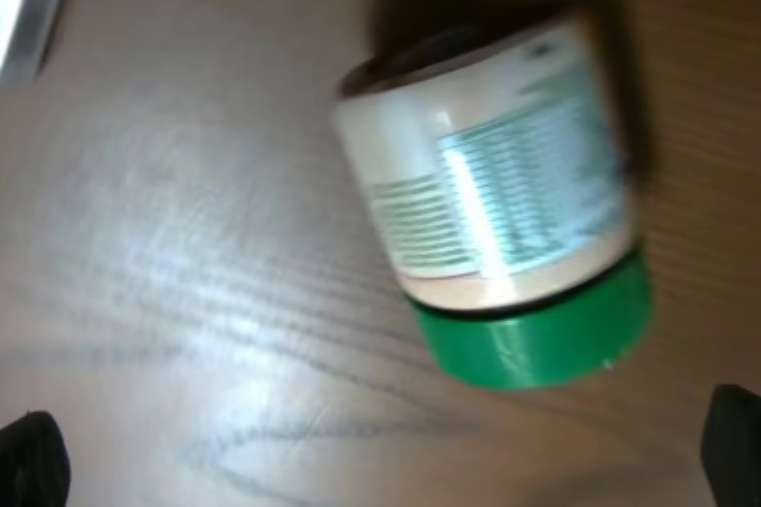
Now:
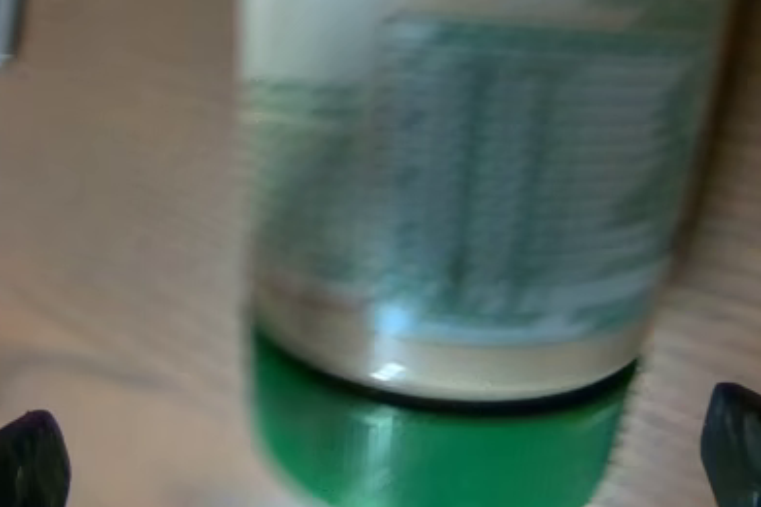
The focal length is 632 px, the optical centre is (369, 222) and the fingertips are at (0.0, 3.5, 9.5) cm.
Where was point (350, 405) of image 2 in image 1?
[491, 323]
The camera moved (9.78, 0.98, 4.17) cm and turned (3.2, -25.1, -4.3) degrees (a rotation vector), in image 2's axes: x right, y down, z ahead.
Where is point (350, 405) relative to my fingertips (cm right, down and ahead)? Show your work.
Match in image 1: (491, 323)
Lens distortion: small
Corrected for the turn = (491, 323) rotated by (-3.2, 25.1, 4.3) degrees = (820, 409)
Parallax in x = 820 - 350 = 470 px
Pixels from centre = 820 - 369 = 451 px
Depth = (focal length * move right - pixels from centre * move ahead) / parallax = (632 * 9.78 - 451 * 4.17) / 470 = (6180.96 - 1880.67) / 470 = 4300.29 / 470 = 9.1 cm
Right of the camera = (x - centre x) * depth / focal length = (350 - 369) * 9.1 / 632 = -0.3 cm
Down from the camera = (y - centre y) * depth / focal length = (405 - 222) * 9.1 / 632 = 2.6 cm
Offset = (right, down, depth) - fingertips = (-0.3, 2.6, 9.1) - (0.0, 3.5, 9.5) = (-0.3, -0.9, -0.4) cm
Would closing now pinch that exact spot? yes
